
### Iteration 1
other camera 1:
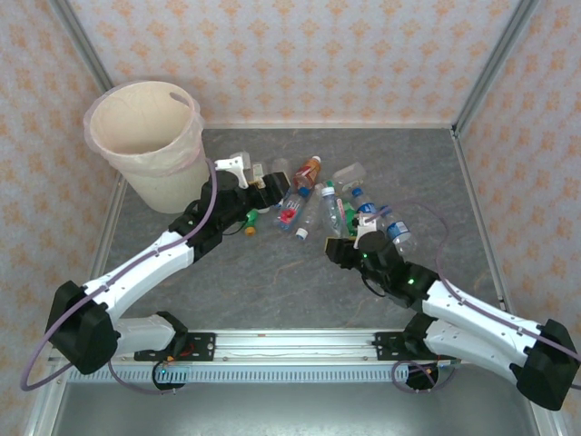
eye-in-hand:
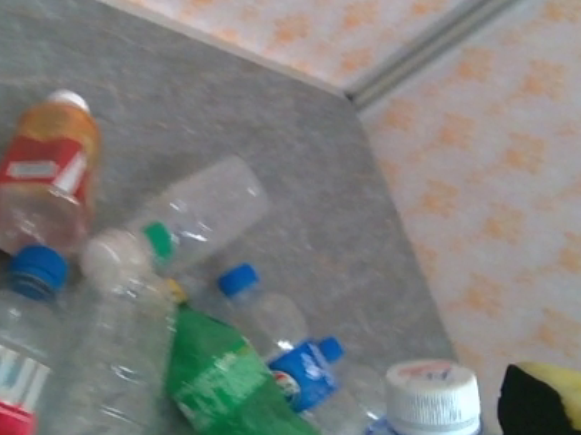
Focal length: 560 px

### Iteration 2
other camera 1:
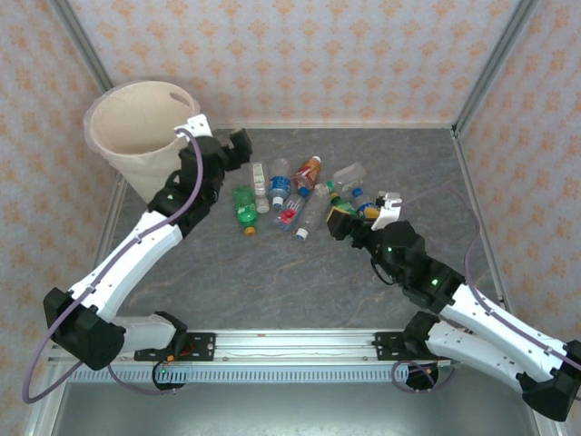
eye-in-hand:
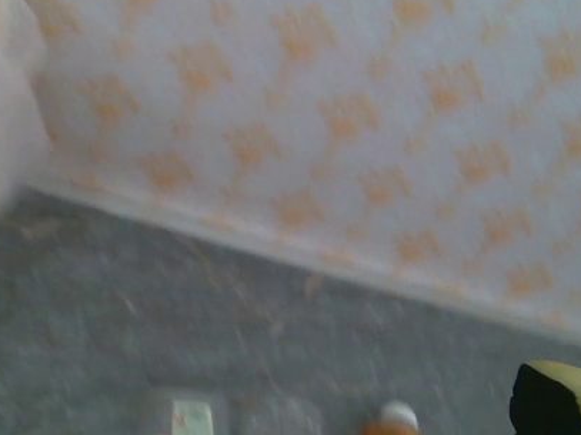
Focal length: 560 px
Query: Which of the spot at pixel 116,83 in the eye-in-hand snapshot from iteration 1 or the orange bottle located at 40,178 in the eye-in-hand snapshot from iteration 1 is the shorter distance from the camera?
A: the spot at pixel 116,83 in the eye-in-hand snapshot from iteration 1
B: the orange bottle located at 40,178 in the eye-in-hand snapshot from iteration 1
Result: B: the orange bottle located at 40,178 in the eye-in-hand snapshot from iteration 1
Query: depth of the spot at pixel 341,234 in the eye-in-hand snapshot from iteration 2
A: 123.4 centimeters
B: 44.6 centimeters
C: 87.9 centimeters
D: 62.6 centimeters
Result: D: 62.6 centimeters
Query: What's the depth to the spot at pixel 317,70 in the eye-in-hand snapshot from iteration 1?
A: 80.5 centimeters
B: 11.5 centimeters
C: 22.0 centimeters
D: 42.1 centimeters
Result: A: 80.5 centimeters
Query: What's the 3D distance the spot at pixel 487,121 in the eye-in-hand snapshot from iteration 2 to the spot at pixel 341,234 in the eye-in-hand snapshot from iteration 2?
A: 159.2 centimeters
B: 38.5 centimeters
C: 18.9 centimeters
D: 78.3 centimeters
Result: C: 18.9 centimeters
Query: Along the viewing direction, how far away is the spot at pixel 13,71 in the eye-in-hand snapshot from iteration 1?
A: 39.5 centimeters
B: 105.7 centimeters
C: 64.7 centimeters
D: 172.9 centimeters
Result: A: 39.5 centimeters
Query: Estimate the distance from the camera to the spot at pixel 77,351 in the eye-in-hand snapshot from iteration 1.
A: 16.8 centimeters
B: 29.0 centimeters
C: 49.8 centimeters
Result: B: 29.0 centimeters
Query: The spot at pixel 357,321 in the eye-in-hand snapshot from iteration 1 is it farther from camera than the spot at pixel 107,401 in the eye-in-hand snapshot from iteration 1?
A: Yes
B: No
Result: A: Yes
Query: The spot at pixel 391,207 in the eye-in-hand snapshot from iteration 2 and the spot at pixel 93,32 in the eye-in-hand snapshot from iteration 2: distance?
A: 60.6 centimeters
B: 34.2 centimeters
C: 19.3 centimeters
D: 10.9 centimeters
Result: B: 34.2 centimeters
